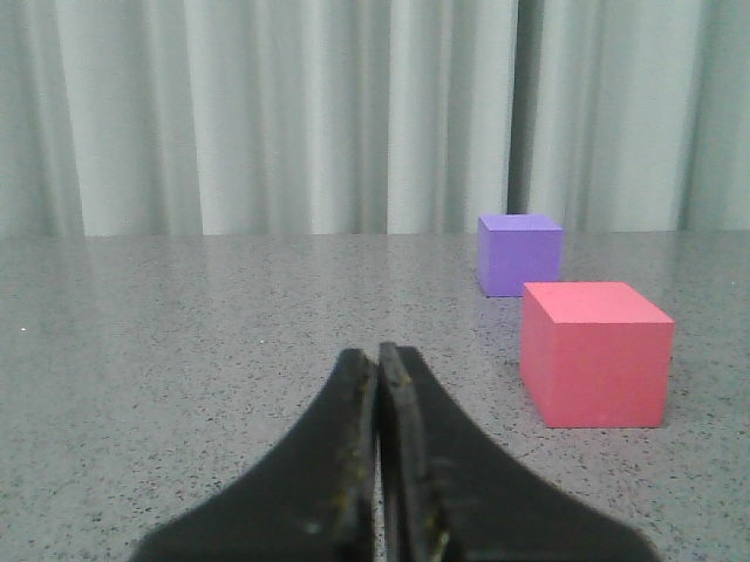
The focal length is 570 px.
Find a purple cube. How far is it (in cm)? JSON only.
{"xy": [518, 253], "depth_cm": 48.4}
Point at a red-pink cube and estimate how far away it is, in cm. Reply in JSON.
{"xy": [594, 351], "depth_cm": 29.4}
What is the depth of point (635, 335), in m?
0.29
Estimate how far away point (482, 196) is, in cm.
71.9
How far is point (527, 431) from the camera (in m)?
0.30
